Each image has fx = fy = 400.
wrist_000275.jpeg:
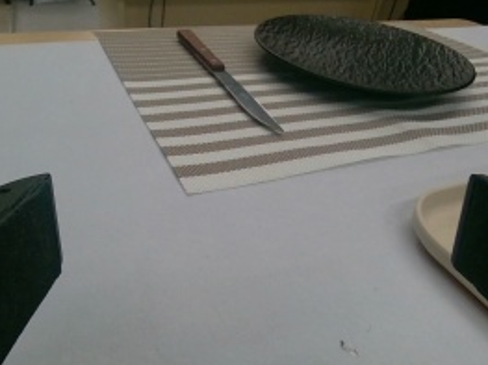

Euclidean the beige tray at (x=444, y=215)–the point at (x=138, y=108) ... 8 in.
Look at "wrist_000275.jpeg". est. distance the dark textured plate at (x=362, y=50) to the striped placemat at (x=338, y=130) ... 7 in.
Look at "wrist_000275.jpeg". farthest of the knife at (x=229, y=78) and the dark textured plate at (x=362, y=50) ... The dark textured plate.
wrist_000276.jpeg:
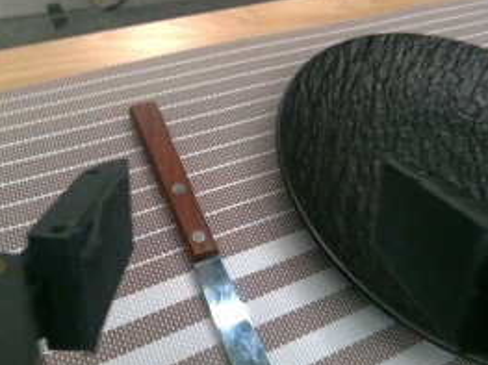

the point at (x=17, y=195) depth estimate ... 7 in.
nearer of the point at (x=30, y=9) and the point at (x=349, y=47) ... The point at (x=349, y=47).
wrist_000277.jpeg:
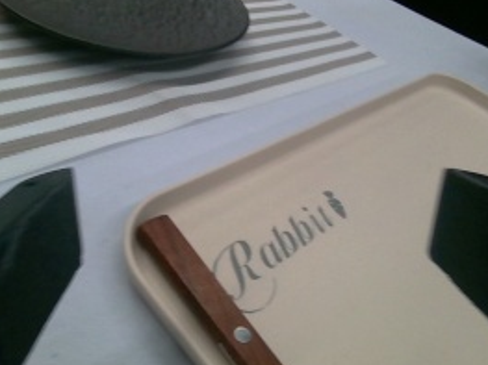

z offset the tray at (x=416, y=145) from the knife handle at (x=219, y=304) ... 6 in.
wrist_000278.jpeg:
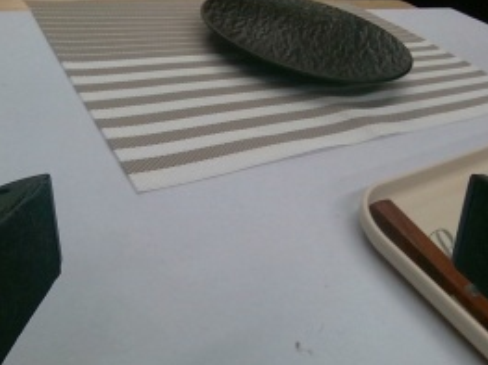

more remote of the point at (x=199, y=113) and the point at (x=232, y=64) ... The point at (x=232, y=64).
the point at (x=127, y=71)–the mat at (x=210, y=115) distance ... 3 in.
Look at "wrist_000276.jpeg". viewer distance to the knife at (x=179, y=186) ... 8 in.
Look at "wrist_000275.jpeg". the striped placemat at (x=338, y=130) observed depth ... 12 in.
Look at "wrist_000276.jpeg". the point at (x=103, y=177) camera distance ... 4 in.
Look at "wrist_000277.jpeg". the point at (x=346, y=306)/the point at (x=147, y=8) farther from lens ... The point at (x=147, y=8).
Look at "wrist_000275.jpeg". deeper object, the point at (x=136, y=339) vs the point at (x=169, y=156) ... The point at (x=169, y=156).
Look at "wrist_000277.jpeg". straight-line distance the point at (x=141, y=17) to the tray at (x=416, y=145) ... 9 in.
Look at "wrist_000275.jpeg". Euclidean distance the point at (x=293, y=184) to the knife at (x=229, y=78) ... 6 in.
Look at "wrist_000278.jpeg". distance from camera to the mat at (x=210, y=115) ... 11 in.
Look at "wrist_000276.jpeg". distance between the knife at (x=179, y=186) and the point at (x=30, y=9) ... 59 in.
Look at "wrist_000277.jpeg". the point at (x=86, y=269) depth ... 6 in.
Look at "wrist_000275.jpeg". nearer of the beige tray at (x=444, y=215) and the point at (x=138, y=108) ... The beige tray at (x=444, y=215).
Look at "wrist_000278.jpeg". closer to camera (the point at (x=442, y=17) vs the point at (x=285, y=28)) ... The point at (x=285, y=28).
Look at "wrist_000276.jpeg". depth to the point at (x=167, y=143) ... 8 in.
